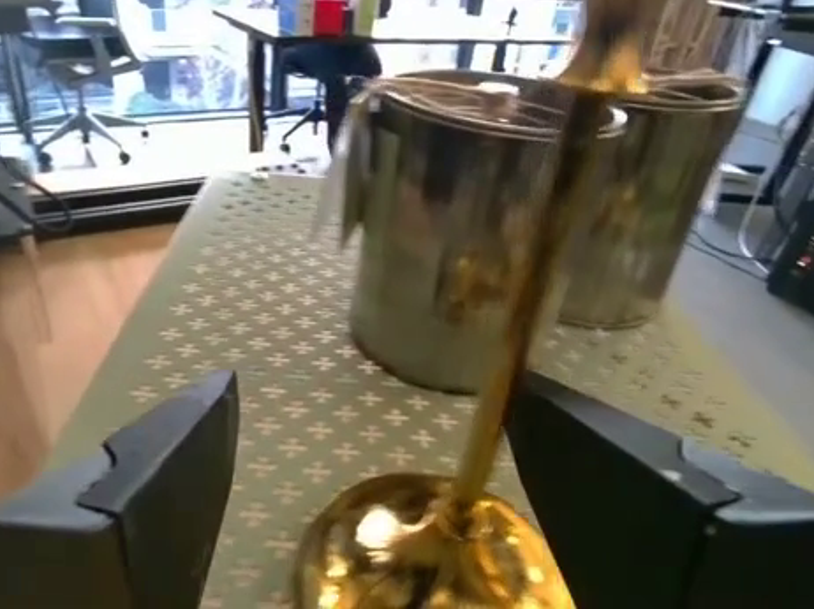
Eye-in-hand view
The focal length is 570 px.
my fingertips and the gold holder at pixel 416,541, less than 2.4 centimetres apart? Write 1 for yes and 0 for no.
0
